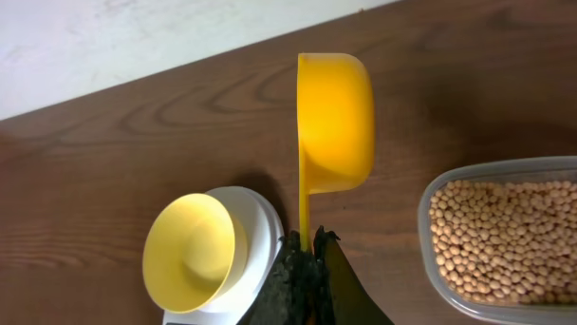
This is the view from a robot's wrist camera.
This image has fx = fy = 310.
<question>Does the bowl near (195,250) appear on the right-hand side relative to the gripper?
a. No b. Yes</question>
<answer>a. No</answer>
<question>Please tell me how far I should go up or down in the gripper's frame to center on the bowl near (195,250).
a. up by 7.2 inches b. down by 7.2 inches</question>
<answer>b. down by 7.2 inches</answer>
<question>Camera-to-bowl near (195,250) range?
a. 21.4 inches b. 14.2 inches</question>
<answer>b. 14.2 inches</answer>
